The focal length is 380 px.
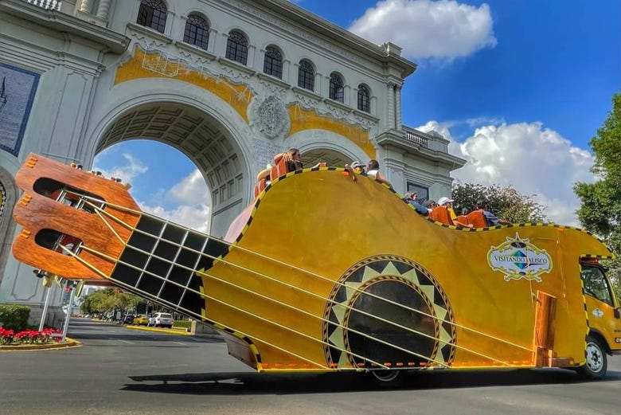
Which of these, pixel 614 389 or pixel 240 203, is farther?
pixel 240 203

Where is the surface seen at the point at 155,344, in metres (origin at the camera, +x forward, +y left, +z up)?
(14.84, 6.08, -5.37)

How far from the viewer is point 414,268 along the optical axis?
19.5ft

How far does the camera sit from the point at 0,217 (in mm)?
13211

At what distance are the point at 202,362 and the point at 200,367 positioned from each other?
106 centimetres

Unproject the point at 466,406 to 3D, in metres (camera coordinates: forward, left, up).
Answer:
(4.70, -1.93, -2.47)

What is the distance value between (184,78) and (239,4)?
5.70m

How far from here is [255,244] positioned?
5.17m

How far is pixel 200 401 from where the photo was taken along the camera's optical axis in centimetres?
438

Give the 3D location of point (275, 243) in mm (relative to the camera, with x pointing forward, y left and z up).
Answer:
(5289, 485, -501)

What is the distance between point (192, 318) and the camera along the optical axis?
16.8 feet

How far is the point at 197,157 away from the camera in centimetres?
2223

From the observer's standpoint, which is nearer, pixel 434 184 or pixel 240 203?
pixel 240 203

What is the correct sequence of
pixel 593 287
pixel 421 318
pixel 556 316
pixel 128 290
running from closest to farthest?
1. pixel 128 290
2. pixel 421 318
3. pixel 556 316
4. pixel 593 287

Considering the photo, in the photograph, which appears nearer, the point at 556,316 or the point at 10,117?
the point at 556,316

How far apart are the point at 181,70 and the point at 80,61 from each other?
410cm

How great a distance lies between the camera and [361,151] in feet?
73.2

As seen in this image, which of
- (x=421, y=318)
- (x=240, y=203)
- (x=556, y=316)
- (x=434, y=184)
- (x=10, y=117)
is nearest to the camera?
(x=421, y=318)

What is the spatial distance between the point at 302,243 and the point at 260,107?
15.1m

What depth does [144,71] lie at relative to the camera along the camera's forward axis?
17.0m

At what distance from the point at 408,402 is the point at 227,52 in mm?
18949

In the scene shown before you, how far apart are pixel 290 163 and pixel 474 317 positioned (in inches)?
153

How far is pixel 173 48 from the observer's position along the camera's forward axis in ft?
58.2
